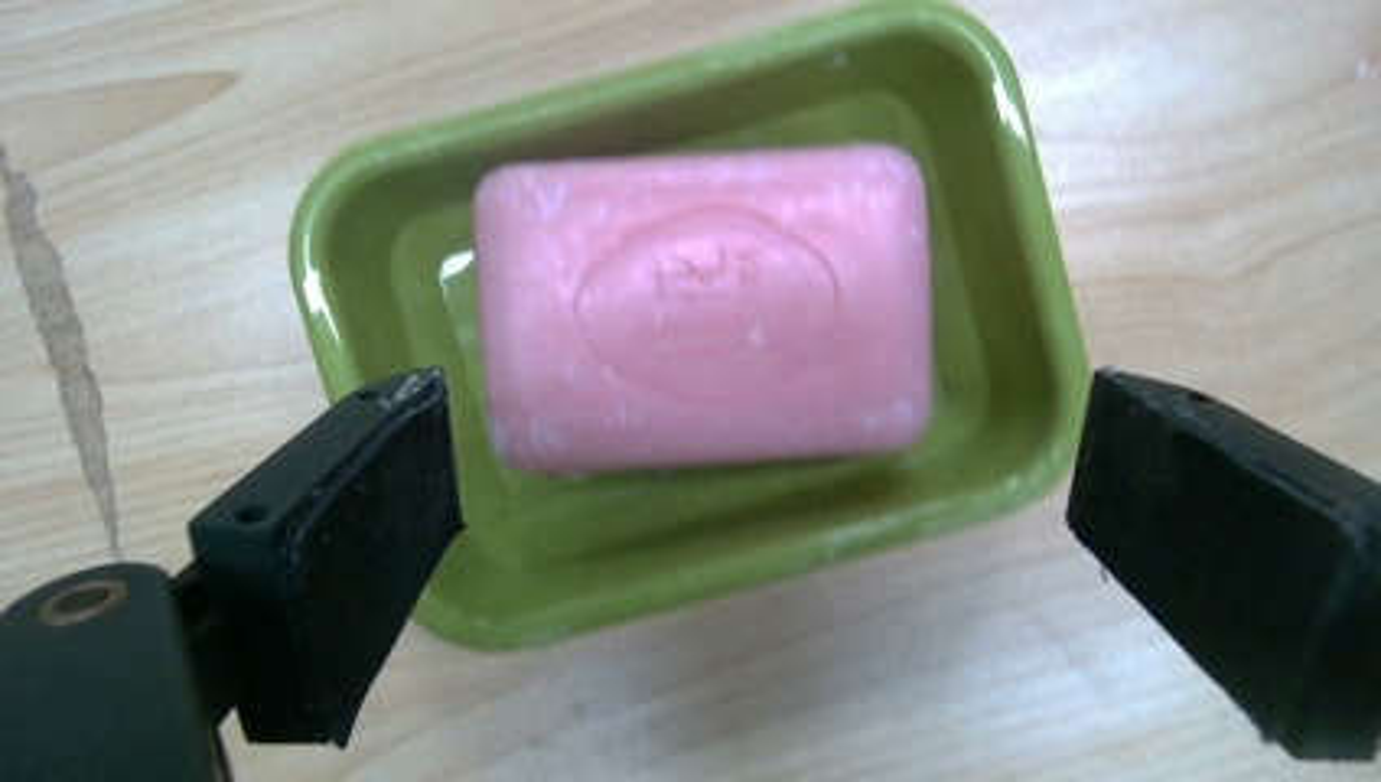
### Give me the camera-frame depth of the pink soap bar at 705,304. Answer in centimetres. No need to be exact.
around 11 cm

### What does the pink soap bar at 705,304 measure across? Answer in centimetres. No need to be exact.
around 5 cm

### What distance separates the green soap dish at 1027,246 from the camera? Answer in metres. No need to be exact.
around 0.12 m

